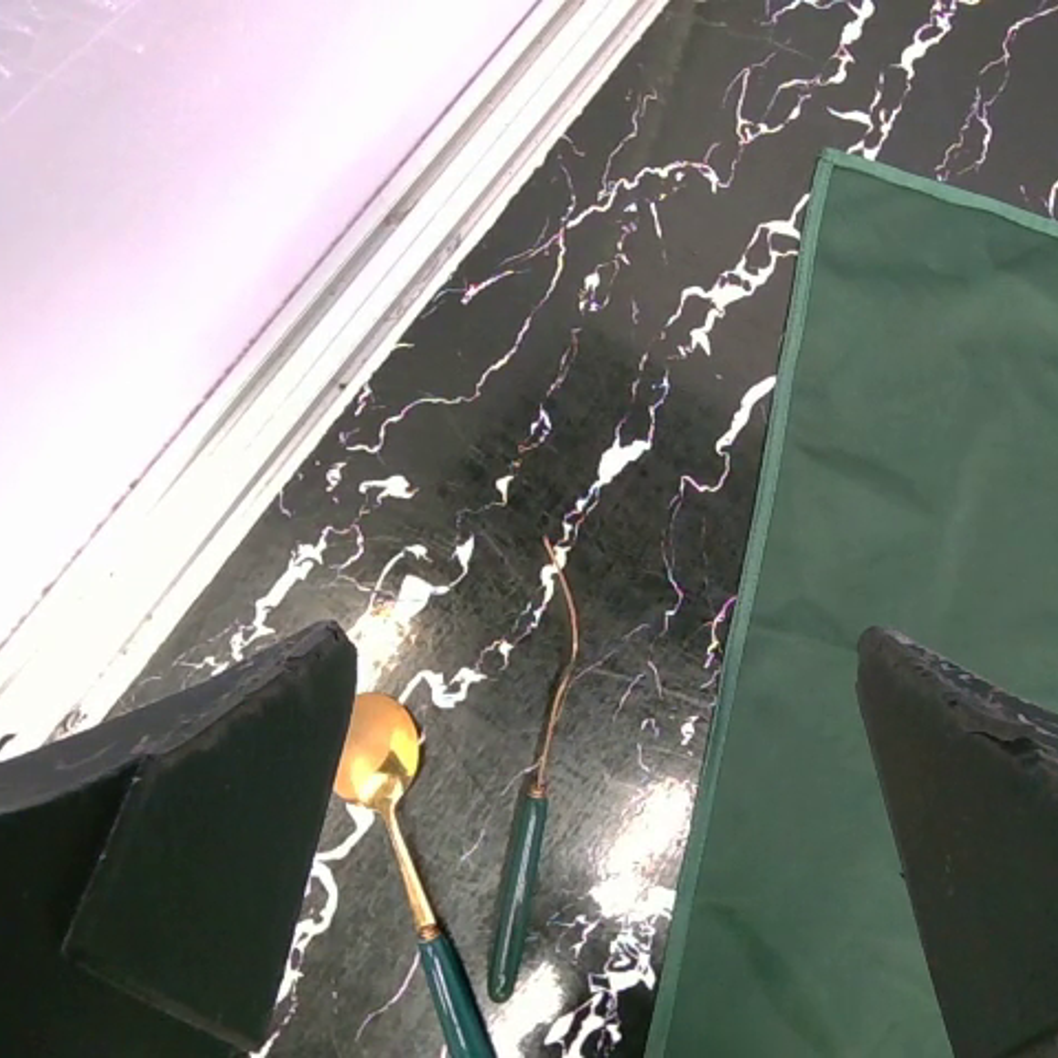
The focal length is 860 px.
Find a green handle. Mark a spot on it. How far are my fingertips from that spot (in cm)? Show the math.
Where the fingertips would meet: at (611, 648), depth ≈ 14.9 cm
Green handle: at (527, 825), depth ≈ 36.1 cm
Ahead = object depth − fingertip depth = 36.1 − 14.9 = 21.2 cm
Right of the fingertips ≈ -3.8 cm
Down from the fingertips ≈ 10.2 cm
Straight-line distance = √(ahead² + right² + down²) = √(21.2² + (-3.8)² + 10.2²) = 23.8 cm
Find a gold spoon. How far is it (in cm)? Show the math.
Pixel: (378, 770)
Edges: (362, 695), (434, 1006)
Size in the image = √((434 − 362)² + (1006 − 695)²) = 319 px
Real size ≈ 12.9 cm
Distance from the camera = focal length × real size / size in the image = 860 × 12.9 / 319 = 34.8 cm
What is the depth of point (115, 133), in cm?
25.5
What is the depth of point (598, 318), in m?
0.397
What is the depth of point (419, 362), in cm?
38.3
